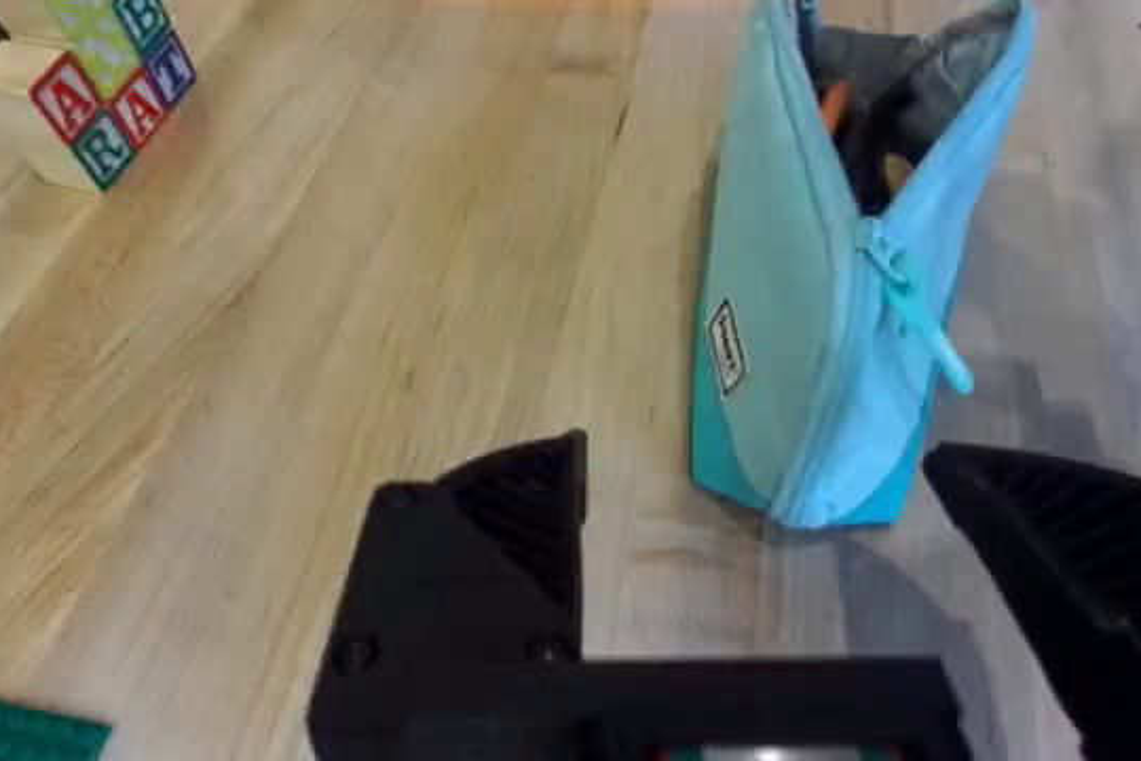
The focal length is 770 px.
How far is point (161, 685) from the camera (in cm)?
25.0
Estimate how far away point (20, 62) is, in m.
0.320
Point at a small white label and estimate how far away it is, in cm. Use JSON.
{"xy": [725, 341], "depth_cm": 27.4}
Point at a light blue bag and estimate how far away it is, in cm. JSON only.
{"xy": [825, 347], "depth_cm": 22.4}
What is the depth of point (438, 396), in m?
0.307
